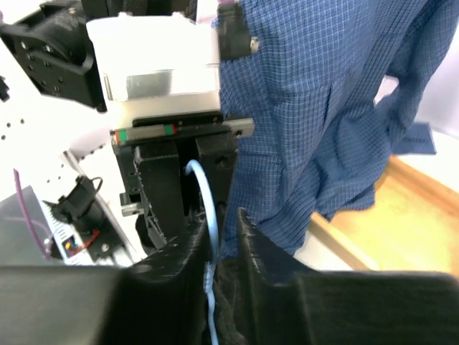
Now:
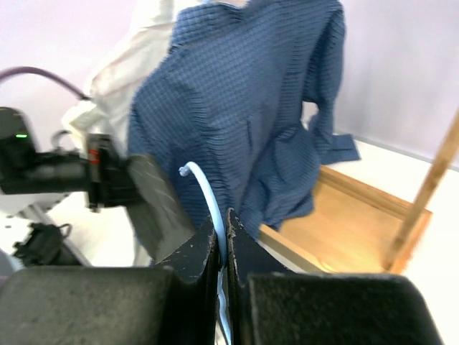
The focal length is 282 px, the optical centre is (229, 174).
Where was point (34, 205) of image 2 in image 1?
[69, 153]
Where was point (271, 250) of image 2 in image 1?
[317, 243]
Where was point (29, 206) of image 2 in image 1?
[64, 153]
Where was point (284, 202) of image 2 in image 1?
[342, 190]
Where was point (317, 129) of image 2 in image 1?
[395, 111]
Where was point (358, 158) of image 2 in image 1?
[434, 152]
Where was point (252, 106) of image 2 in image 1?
[339, 70]
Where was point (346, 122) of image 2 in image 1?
[426, 108]
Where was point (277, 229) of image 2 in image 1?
[330, 220]
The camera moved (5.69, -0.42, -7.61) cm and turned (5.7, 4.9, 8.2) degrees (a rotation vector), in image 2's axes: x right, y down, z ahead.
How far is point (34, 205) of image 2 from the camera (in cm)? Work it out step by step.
Match in image 1: (69, 153)
Lens distortion: small
With the camera's turn undone = (69, 153) rotated by (-5.7, -4.9, -8.2) degrees = (36, 207)
Disparity in x = 36 - 34 = 2 px, too small to triangulate
Estimated depth: about 84.5 cm
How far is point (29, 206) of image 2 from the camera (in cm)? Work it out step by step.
Match in image 1: (64, 153)
Lens distortion: small
With the camera's turn undone = (64, 153) rotated by (-5.7, -4.9, -8.2) degrees = (30, 208)
Disparity in y = 208 - 206 = 2 px, too small to triangulate
Estimated depth: about 84.4 cm
